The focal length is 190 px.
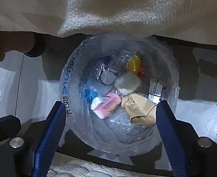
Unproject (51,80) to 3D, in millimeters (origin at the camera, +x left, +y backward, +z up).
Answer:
(181, -588, 21)

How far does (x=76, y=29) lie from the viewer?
6.73 inches

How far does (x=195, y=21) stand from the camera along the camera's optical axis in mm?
124

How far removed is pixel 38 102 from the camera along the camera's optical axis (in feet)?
1.991

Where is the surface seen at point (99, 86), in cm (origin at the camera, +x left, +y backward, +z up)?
(2.3, -49.1, 0.4)

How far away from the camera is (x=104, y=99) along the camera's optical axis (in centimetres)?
49.1

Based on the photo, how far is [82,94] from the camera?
1.592 feet

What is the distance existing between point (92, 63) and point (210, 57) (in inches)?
12.11

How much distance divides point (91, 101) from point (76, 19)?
36.0cm

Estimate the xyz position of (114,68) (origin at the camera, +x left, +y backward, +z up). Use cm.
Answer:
(-1.5, -48.3, 5.0)

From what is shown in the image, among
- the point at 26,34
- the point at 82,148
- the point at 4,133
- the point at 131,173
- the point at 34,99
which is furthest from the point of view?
the point at 34,99

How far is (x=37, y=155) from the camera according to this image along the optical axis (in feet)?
0.253

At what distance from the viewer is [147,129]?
0.452 metres

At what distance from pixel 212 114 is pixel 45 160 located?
0.475 metres

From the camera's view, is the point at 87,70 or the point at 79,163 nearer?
the point at 79,163

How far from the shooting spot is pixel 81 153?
548mm

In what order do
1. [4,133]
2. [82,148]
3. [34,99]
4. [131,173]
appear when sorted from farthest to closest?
[34,99], [82,148], [131,173], [4,133]

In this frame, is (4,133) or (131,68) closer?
(4,133)

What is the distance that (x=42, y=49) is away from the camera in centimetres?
51.8

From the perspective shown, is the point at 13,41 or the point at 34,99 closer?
the point at 13,41

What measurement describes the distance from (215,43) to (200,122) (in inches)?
13.97

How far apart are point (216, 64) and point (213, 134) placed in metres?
0.185
